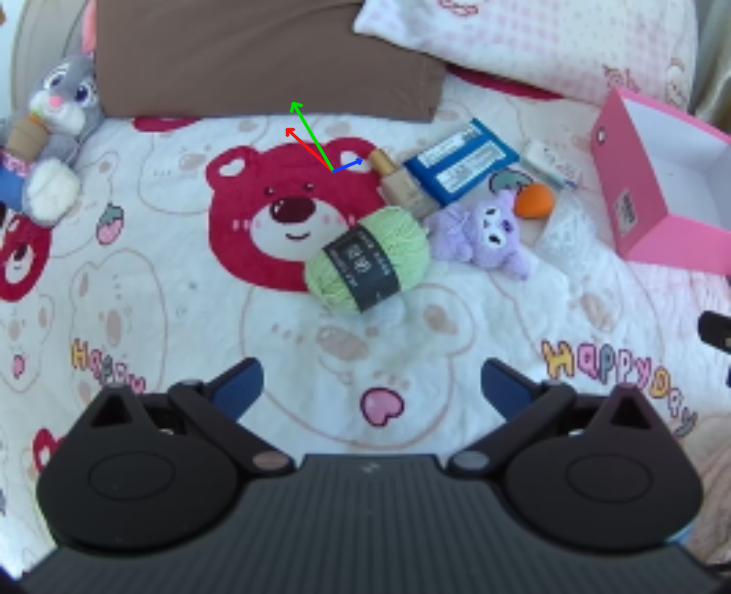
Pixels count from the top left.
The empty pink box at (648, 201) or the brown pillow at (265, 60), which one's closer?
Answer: empty pink box
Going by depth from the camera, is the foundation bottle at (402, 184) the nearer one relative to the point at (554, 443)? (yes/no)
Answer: No.
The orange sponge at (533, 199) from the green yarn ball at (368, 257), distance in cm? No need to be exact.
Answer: 21
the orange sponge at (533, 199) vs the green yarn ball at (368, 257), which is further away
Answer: orange sponge
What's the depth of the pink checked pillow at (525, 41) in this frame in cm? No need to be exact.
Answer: 35
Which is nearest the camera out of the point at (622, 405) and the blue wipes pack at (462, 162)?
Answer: point at (622, 405)
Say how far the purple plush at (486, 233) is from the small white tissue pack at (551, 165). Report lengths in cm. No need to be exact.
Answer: 16
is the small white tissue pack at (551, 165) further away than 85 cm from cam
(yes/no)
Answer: No.
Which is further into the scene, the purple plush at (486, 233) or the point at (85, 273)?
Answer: point at (85, 273)
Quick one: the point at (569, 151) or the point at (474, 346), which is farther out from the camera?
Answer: point at (569, 151)
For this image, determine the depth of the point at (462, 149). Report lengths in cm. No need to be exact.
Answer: 39
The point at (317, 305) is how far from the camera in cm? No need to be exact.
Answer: 35
